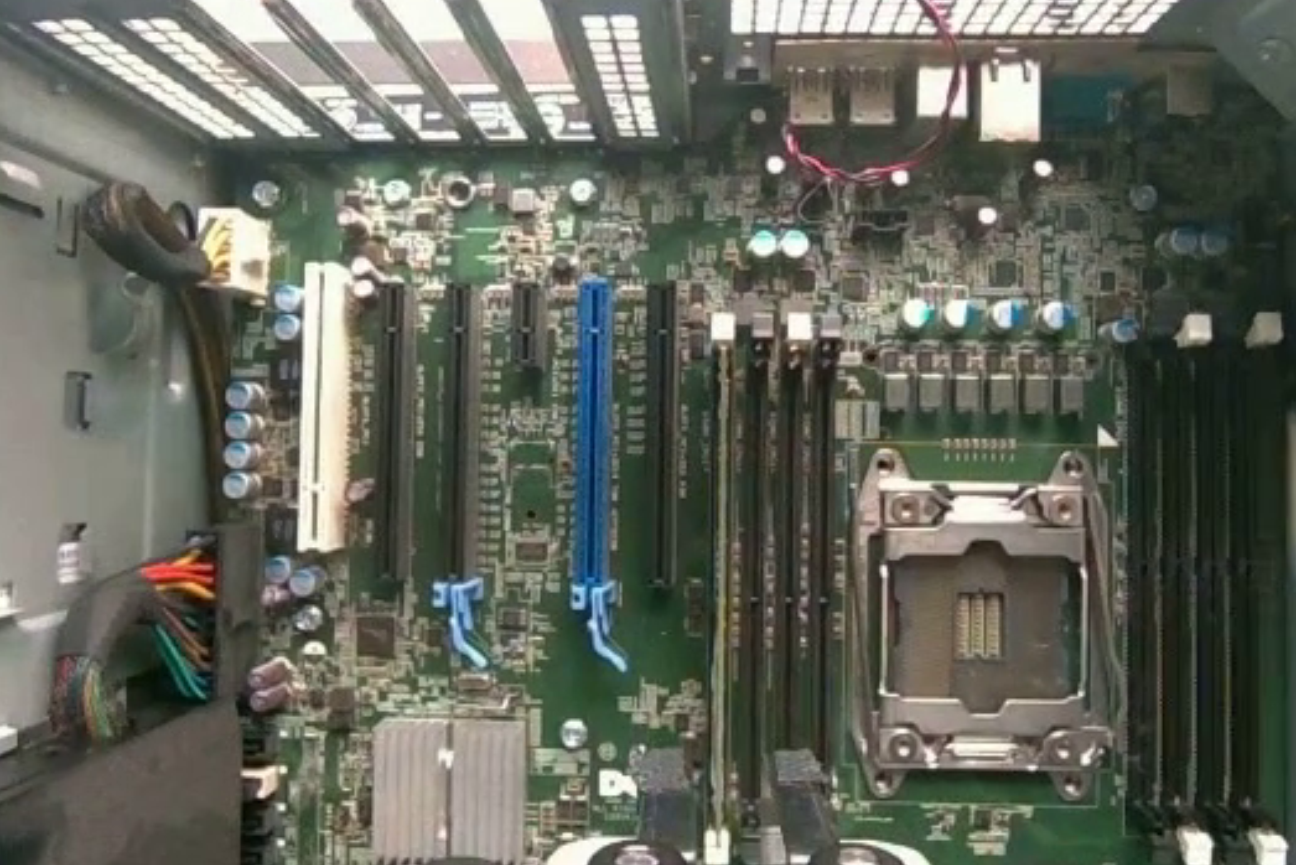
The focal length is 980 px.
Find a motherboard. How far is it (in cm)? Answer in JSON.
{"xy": [712, 459], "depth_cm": 29.7}
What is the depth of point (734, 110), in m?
0.298
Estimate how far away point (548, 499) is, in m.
0.300
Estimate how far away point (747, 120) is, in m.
0.301
